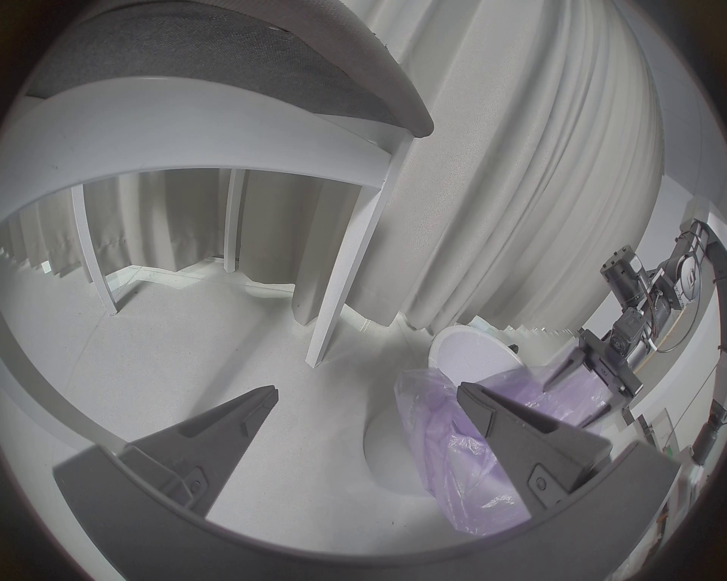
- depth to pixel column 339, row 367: 41.6 centimeters
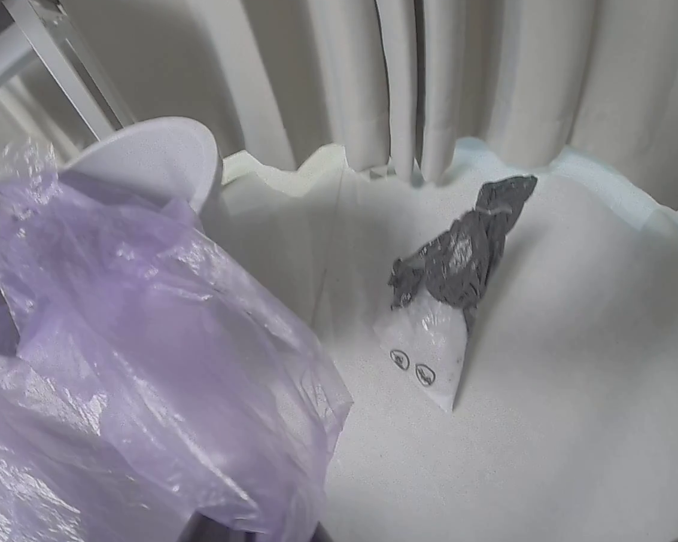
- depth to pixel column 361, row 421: 29.7 centimeters
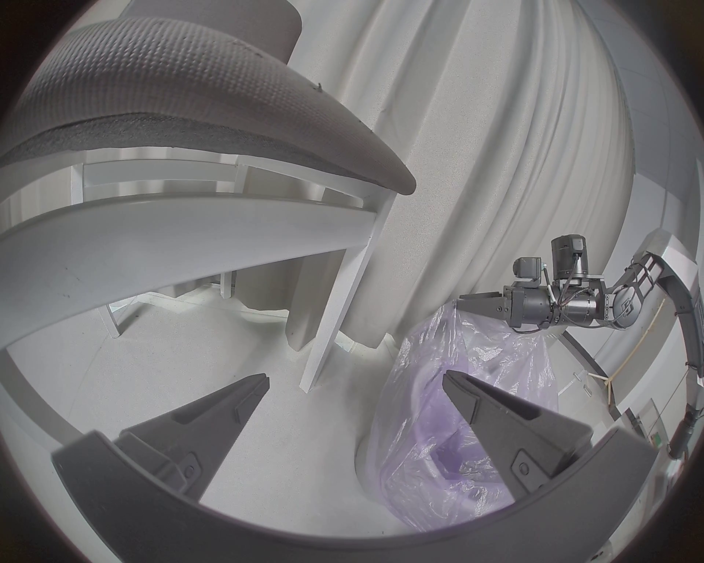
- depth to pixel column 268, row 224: 9.2 centimeters
